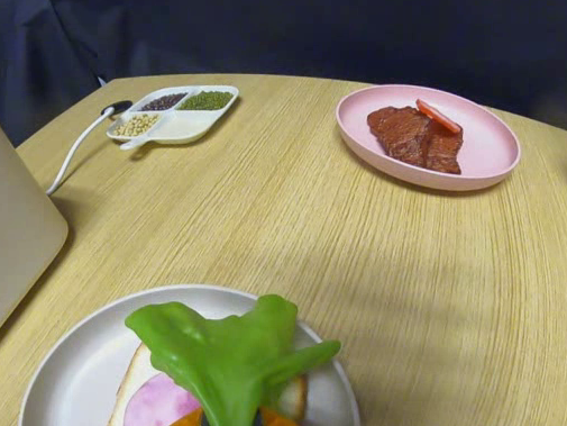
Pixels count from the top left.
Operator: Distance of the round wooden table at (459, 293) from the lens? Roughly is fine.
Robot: 25 cm.
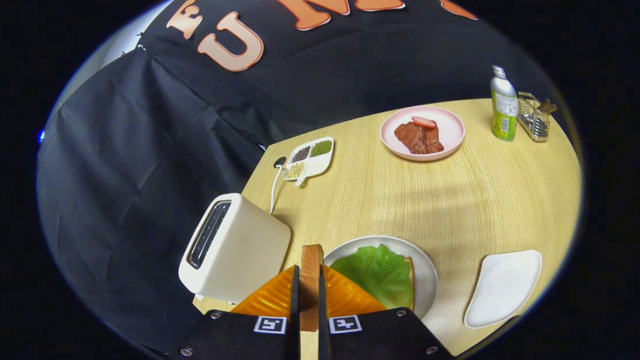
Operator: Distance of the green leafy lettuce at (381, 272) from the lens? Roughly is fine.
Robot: 22 cm.
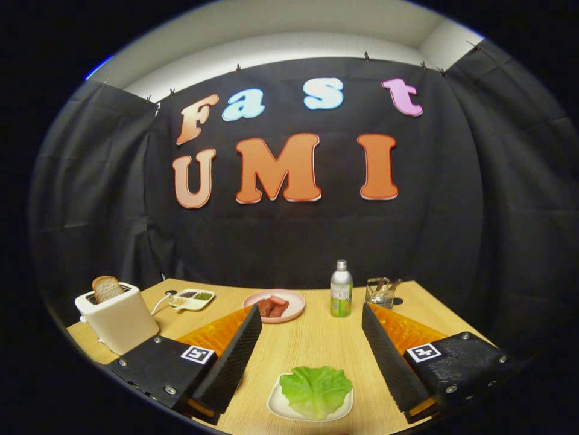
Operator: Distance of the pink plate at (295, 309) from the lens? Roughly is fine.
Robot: 55 cm.
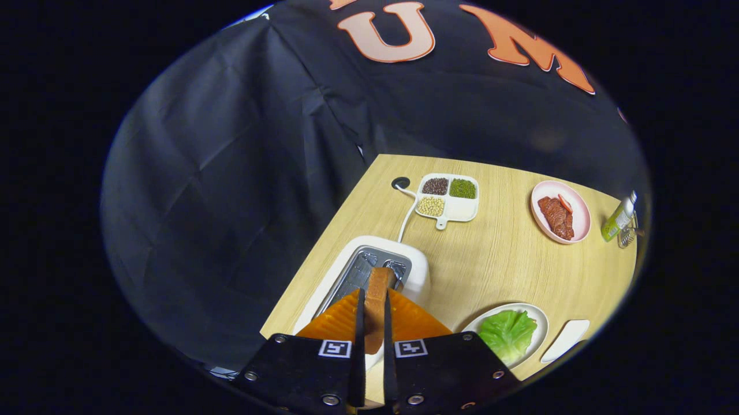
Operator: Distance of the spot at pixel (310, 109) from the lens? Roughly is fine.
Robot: 67 cm.
